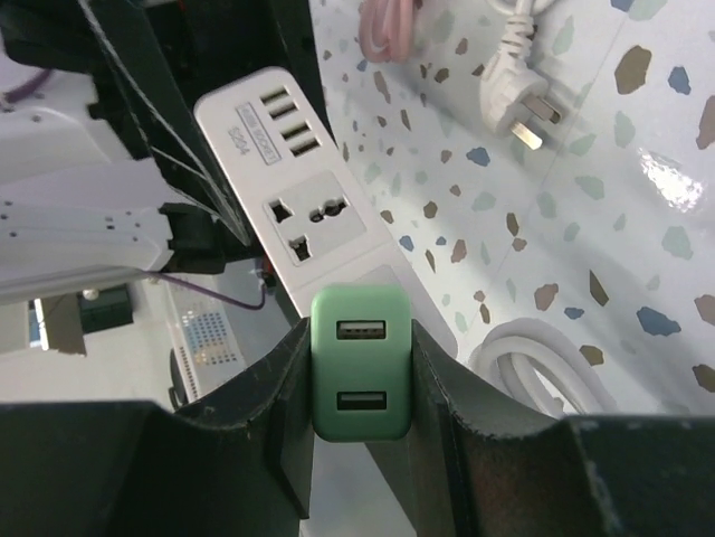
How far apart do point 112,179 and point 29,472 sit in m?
0.859

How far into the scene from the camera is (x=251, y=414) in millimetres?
70

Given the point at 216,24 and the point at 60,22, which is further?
the point at 60,22

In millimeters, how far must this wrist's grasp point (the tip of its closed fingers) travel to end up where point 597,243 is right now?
140

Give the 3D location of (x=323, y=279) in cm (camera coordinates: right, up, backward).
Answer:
(-1.6, -0.1, -16.1)

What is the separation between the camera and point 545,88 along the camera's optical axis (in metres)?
0.218

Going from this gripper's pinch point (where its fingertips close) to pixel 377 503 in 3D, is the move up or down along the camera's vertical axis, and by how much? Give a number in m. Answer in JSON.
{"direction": "down", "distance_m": 0.241}

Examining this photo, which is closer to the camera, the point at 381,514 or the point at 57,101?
the point at 57,101

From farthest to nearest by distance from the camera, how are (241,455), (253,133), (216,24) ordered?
(216,24), (253,133), (241,455)

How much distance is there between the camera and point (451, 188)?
0.980 feet

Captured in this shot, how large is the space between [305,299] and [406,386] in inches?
2.53

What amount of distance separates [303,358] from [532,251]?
0.606 ft

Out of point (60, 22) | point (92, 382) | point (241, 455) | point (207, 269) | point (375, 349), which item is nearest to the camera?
point (241, 455)

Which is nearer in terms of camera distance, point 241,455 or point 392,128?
point 241,455

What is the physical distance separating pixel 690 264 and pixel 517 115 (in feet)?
0.340

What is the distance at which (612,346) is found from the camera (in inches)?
8.75

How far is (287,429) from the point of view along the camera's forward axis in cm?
8.7

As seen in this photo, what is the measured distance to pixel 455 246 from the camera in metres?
0.308

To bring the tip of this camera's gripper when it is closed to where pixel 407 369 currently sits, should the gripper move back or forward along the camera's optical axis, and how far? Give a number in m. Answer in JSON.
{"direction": "back", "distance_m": 0.044}

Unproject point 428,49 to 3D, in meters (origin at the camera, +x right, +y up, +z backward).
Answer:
(0.041, 0.149, -0.289)

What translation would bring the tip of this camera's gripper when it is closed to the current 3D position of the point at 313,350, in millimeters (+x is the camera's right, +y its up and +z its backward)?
(-12, -1, 40)

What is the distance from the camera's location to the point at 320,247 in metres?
0.166

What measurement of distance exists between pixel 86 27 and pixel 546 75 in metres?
0.259

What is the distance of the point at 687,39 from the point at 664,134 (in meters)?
0.035

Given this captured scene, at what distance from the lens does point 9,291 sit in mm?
747

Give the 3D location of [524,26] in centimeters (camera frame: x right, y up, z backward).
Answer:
(7.6, 11.9, -20.9)

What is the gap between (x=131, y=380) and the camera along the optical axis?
2.703 meters
